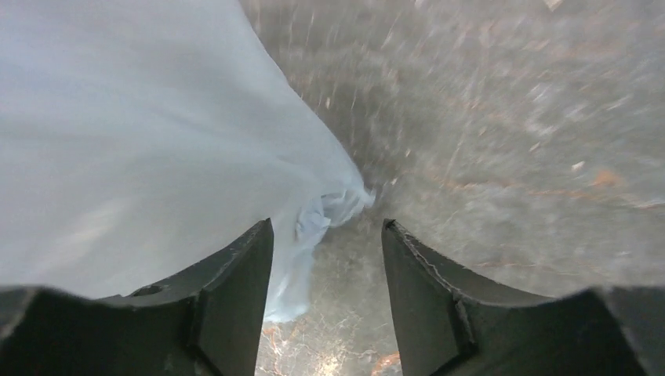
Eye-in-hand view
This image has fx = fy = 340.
Please compare the spot at (426,251) and the bag @ (314,227) and say which is nearer to the camera.
The spot at (426,251) is in front.
Is the spot at (443,85) more than 10 centimeters from where the picture was taken?
yes
How far does the camera sit from the spot at (388,321)?
I'd say 25.2 centimeters.
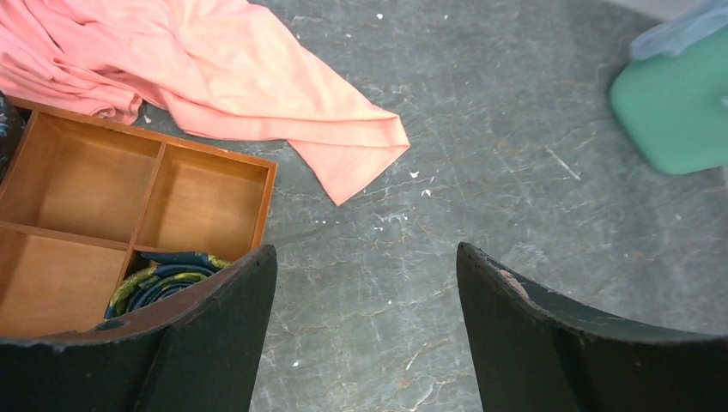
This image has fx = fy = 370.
Please compare the tray @ (215,160) and the cloth @ (257,77) and say which is nearer to the camera.
The tray is in front.
Is the dark coil @ (159,281) more than 50 centimeters from where the picture was taken?
no
How far does the camera sit from the spot at (148,151)?
I'd say 30.9 centimeters.
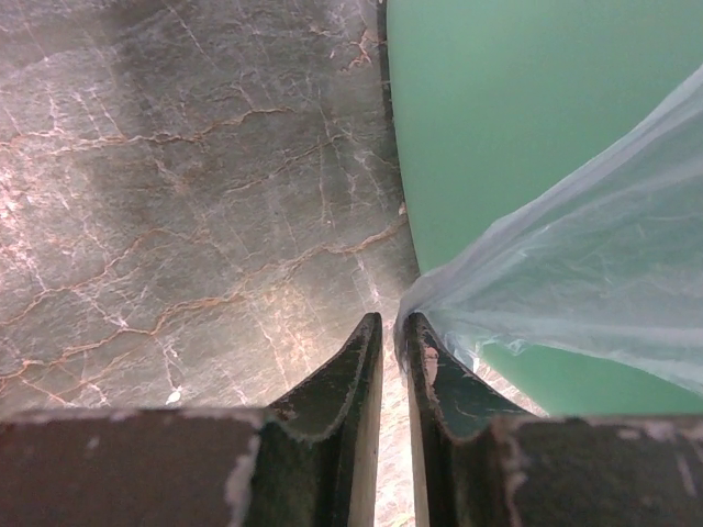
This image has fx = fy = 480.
Please compare the spot at (259,342) and the bag @ (672,253) and say which is nearer to the camera.
The bag @ (672,253) is in front.
Is the spot at (304,65) more than 40 centimeters from where the picture was taken?
no
How far does the camera sit from the spot at (219,365)?
I'd say 17.2 centimeters.
